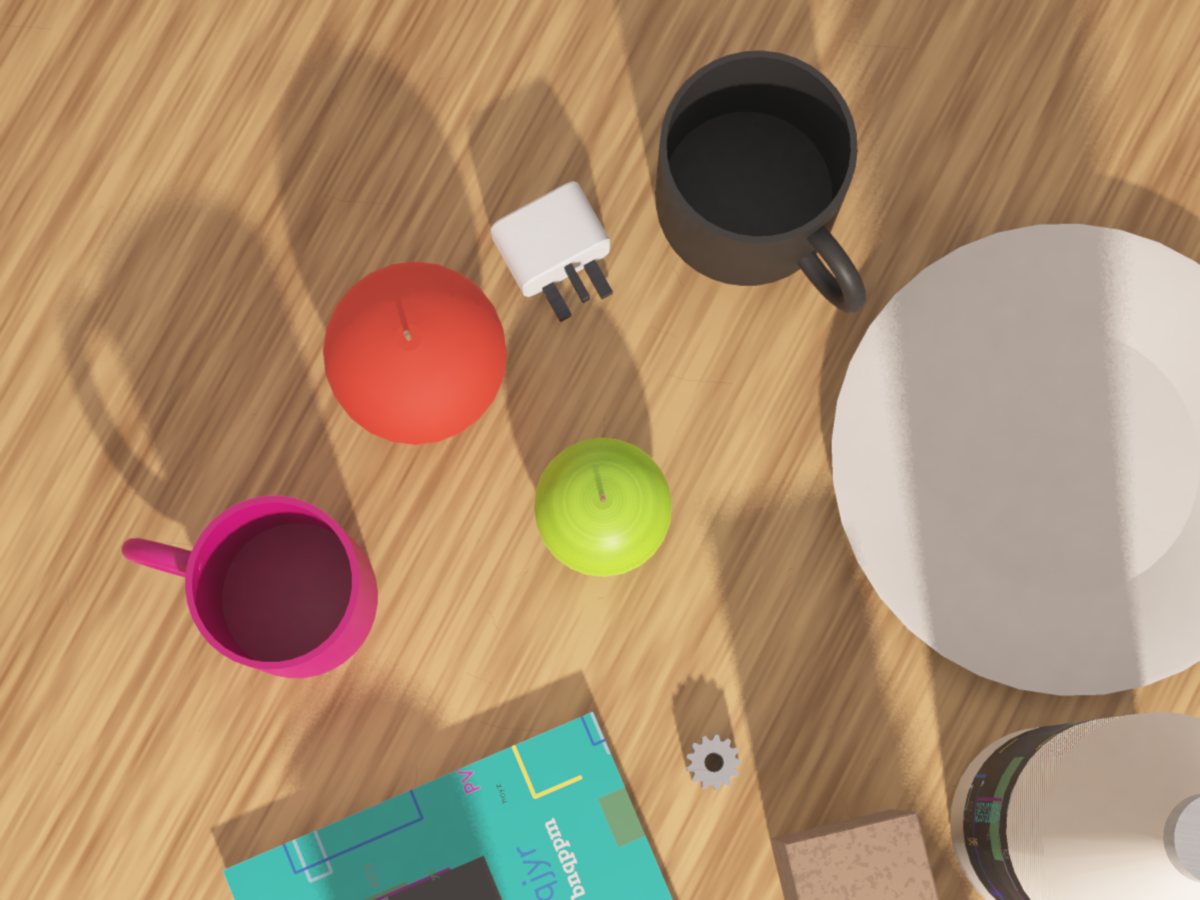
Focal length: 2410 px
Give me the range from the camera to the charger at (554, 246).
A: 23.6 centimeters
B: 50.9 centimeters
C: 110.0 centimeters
C

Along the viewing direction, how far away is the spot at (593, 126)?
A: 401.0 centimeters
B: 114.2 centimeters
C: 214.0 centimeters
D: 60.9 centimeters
B

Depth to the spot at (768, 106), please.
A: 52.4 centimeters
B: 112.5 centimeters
B

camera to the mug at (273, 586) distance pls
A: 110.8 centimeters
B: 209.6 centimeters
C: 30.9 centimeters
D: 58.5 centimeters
A

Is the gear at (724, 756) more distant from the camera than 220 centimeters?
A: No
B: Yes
A

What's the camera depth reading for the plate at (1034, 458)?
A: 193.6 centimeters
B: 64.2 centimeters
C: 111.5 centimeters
C

